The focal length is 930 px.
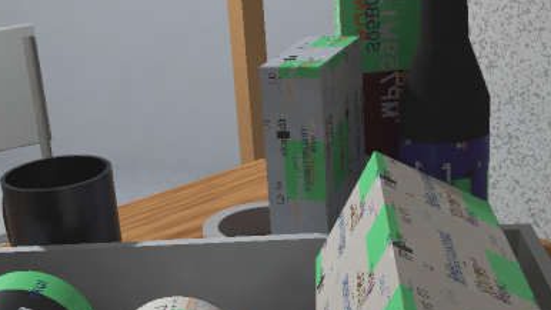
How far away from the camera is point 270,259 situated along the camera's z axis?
1.945 feet

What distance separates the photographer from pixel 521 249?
574 millimetres

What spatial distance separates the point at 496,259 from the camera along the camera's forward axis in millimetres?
462

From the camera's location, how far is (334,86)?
608mm

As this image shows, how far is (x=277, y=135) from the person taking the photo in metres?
0.601

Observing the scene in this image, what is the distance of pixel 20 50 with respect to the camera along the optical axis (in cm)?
239.8
